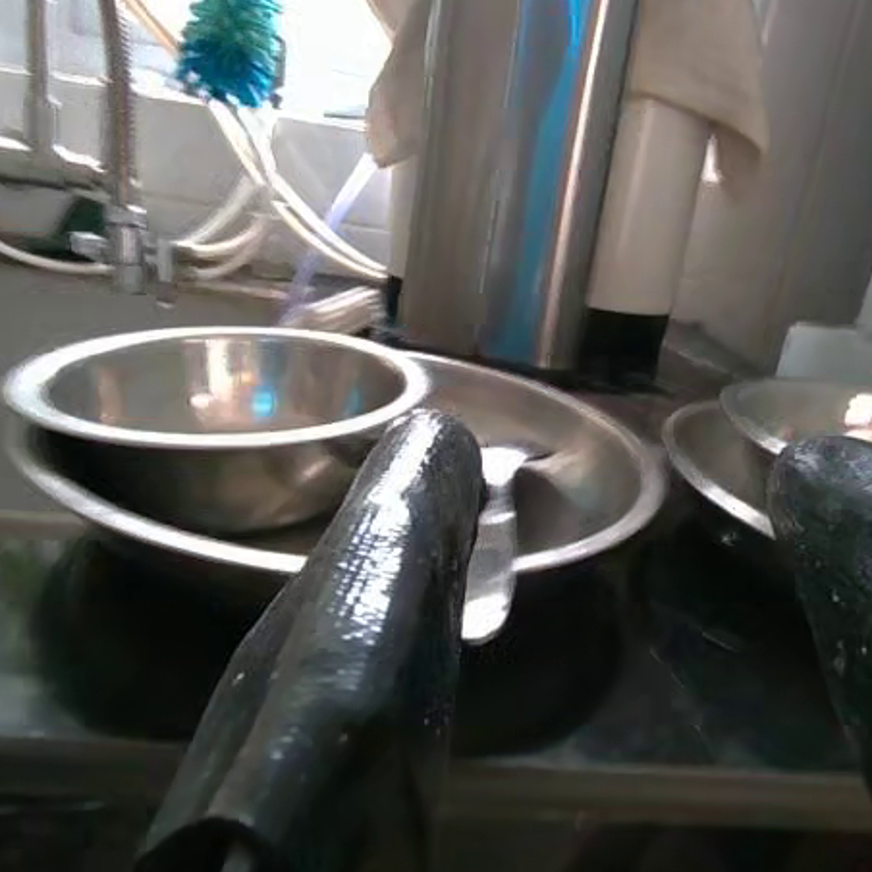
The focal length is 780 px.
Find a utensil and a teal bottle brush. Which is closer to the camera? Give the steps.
Utensil: pixel (244, 413), depth ≈ 27.5 cm
Teal bottle brush: pixel (232, 43), depth ≈ 46.2 cm
Comparison: 27.5 < 46.2
Answer: utensil
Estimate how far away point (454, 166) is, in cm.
41.8
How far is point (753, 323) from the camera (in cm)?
72.3
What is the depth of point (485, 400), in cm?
32.6
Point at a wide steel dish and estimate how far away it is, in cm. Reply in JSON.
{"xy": [597, 490], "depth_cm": 26.4}
